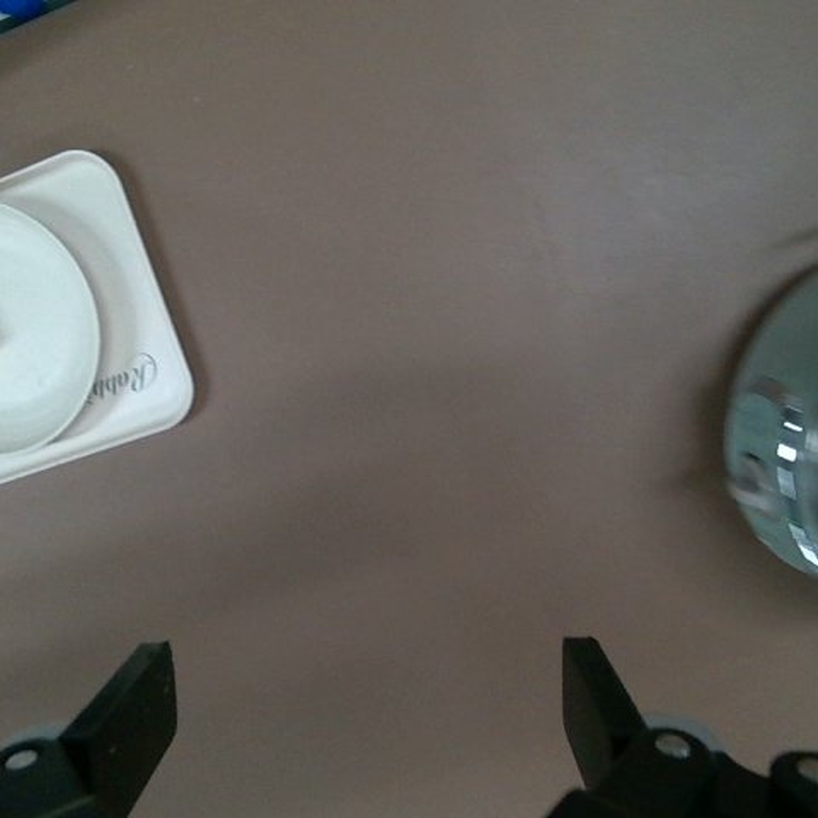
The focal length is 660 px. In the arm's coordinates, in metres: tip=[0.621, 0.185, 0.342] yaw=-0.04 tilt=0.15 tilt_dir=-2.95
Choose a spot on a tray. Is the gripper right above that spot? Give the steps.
Tray: pixel (137, 384)
Going straight down, the gripper lands at: (458, 423)
Offset right in the picture ≈ -0.251 m
Offset up in the picture ≈ 0.030 m
Picture right, in the arm's axes = (cos(yaw), sin(yaw)) = (cos(-0.04), sin(-0.04)) = (0.999, -0.040)
Picture up, in the arm's axes = (-sin(yaw), cos(yaw)) = (0.040, 0.999)
Move = offset right × picture right + offset up × picture up = -0.251 × (0.999, -0.040) + 0.030 × (0.040, 0.999) = (-0.250, 0.040) m
Target = tip + move = (0.621, 0.185) + (-0.250, 0.040) = (0.371, 0.225) m
Length of the move = √((-0.250)² + 0.040²) = 0.253 m
Lined up (within 0.02 m)? 0.253 ≥ 0.02, so no
